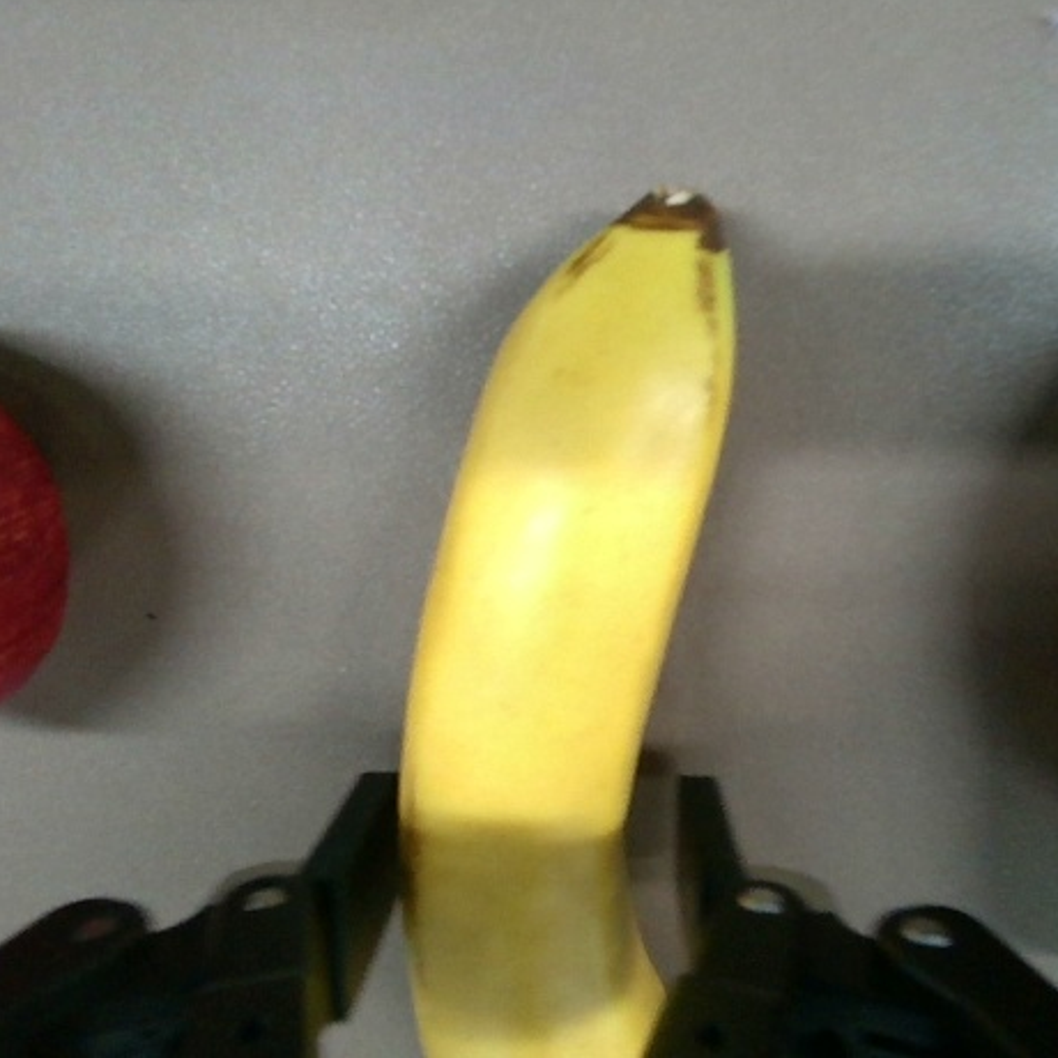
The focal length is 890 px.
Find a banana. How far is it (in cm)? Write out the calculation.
Location: (601, 412)
Endpoints: (425, 609), (667, 636)
Span in the image = √((667 - 425)² + (636 - 609)²) = 244 px
Physical span ≈ 3.5 cm
Depth = focal length × physical span / span in the image = 890 × 3.5 / 244 = 12.8 cm
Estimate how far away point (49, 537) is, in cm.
13.9
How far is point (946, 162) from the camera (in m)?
0.139
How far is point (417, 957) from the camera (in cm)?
13.3
